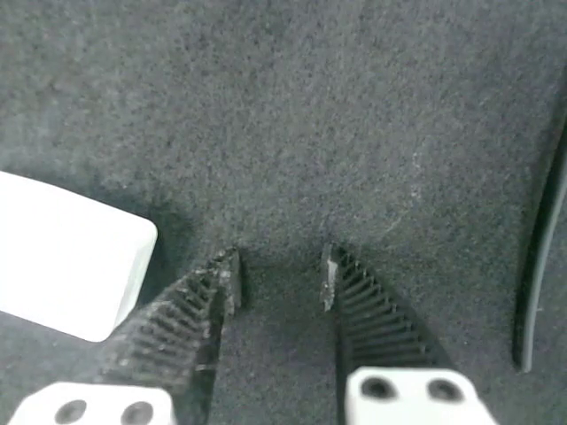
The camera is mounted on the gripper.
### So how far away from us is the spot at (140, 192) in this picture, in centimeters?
11.6

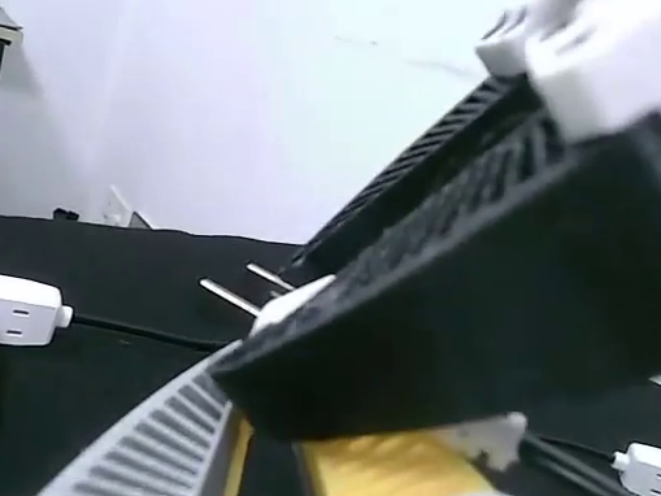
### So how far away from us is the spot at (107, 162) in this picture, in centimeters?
162.8

